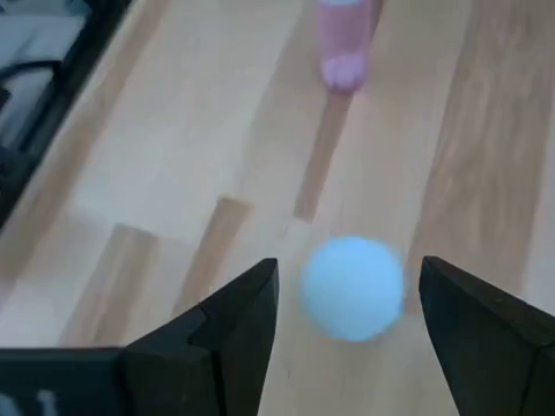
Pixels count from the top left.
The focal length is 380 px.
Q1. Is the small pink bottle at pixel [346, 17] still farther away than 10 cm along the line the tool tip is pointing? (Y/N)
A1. N

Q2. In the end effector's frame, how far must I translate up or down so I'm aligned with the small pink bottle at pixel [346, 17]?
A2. up by 7.4 cm

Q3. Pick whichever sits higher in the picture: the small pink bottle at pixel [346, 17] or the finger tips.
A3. the small pink bottle at pixel [346, 17]

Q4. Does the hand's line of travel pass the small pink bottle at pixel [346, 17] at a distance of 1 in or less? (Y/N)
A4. N

